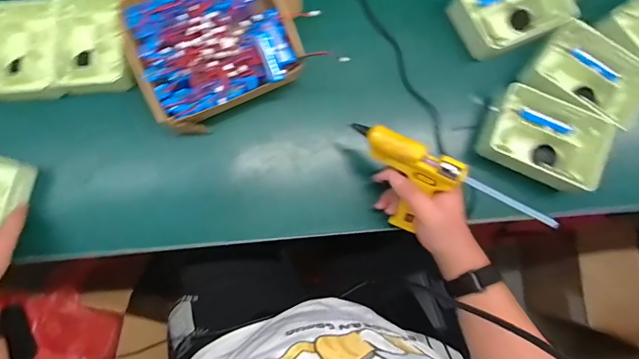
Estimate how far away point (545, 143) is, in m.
0.53
